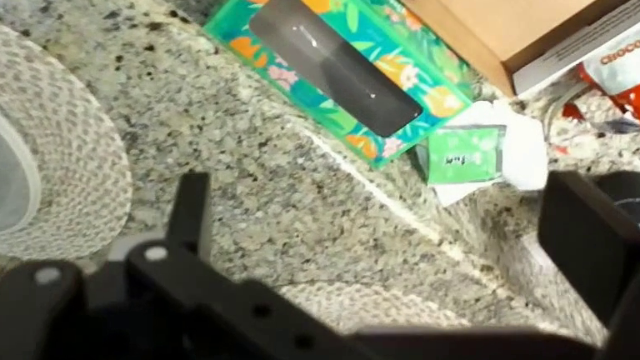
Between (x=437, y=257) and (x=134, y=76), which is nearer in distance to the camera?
(x=134, y=76)

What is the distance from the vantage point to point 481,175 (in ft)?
2.252

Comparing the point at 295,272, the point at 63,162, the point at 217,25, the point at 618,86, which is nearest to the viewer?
the point at 217,25

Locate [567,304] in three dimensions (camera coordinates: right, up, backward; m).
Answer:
(0.306, -0.153, -0.806)

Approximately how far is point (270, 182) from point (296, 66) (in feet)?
0.438

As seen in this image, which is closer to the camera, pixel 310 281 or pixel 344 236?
pixel 344 236

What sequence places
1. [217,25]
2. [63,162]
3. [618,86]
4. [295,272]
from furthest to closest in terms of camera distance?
1. [295,272]
2. [63,162]
3. [618,86]
4. [217,25]

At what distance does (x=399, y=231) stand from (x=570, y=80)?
0.743 ft

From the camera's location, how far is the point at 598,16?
1.888 ft

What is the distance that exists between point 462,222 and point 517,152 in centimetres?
10.4

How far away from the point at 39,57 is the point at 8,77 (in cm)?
4.8

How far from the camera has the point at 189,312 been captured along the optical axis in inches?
3.73

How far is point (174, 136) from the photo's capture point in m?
0.603

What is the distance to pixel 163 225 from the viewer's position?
2.294 feet

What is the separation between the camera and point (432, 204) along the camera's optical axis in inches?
27.30

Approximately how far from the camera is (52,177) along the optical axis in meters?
0.663

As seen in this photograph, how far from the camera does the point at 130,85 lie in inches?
22.29

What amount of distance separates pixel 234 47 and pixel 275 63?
0.132 feet

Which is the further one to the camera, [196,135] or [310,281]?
[310,281]

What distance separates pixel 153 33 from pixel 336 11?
0.162 metres

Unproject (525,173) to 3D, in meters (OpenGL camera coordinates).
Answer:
(0.225, 0.008, -0.699)

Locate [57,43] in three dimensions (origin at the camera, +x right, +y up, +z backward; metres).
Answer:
(-0.245, 0.127, -0.544)

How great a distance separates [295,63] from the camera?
21.72 inches
